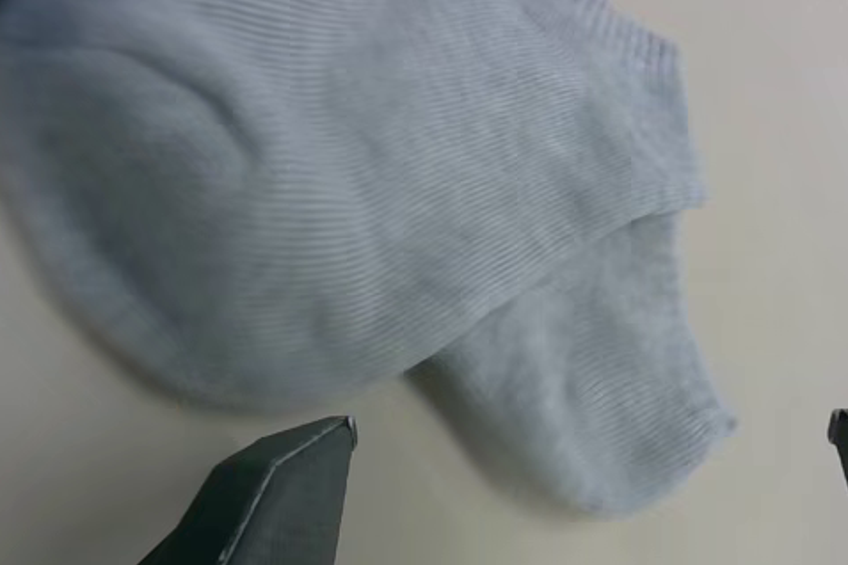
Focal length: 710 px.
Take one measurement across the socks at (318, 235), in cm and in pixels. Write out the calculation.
Real size: about 12.3 cm
Endpoints: (18, 235), (676, 235)
Size in pixels = 676 - 18 = 658 px
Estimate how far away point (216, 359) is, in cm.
9.9
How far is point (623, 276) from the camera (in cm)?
15.1
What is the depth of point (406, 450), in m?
0.117
